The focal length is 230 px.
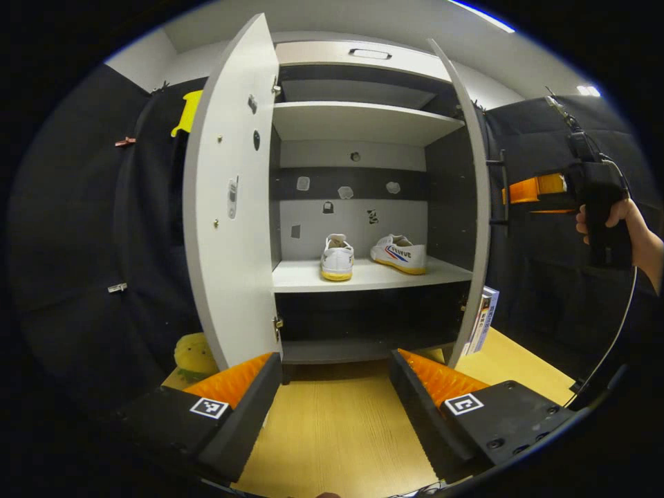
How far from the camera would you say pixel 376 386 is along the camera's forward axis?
0.448m

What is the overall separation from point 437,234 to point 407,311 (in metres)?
0.288

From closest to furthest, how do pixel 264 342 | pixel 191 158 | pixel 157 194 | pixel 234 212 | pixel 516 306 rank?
pixel 191 158 < pixel 234 212 < pixel 264 342 < pixel 516 306 < pixel 157 194

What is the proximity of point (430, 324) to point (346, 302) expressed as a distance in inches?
10.62

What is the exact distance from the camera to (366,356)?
429 mm

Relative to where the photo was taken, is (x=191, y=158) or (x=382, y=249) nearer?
(x=191, y=158)

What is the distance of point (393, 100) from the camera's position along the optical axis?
563 mm

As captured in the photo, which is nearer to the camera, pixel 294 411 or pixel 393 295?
pixel 294 411

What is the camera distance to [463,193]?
0.474 m

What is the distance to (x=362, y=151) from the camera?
0.650m

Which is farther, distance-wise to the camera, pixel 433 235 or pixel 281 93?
pixel 433 235

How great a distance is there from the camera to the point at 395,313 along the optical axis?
62.6cm

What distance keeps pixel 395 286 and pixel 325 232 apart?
1.062 feet

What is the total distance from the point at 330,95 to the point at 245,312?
2.386 feet

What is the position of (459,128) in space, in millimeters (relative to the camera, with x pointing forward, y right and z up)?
(434, 341, 367)

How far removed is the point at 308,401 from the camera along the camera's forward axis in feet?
1.319

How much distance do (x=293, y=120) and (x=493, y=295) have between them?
75.0cm

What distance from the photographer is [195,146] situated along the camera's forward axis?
0.142 metres

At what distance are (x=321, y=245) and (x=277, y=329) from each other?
34.2 cm

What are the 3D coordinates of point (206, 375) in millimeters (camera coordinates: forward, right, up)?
(431, -338, -388)

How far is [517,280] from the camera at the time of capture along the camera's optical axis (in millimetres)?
569

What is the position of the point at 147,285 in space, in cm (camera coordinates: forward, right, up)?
(66.3, -75.7, -16.7)

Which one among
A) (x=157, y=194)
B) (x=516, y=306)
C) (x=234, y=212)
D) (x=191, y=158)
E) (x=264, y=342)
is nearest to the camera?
(x=191, y=158)
